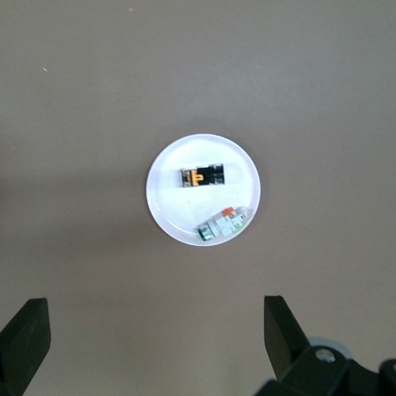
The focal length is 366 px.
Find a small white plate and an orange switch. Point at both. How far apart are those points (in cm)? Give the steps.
Small white plate: at (171, 209), depth ≈ 61.0 cm
Orange switch: at (203, 175), depth ≈ 57.1 cm
Offset across the image ≈ 7.7 cm
Depth offset = 61.0 − 57.1 = 3.9 cm
Total distance = √(offset across the image² + depth offset²) = √(7.7² + 3.9²) = 8.6 cm
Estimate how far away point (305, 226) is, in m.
0.62
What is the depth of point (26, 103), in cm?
59.2
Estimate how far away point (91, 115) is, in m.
0.59
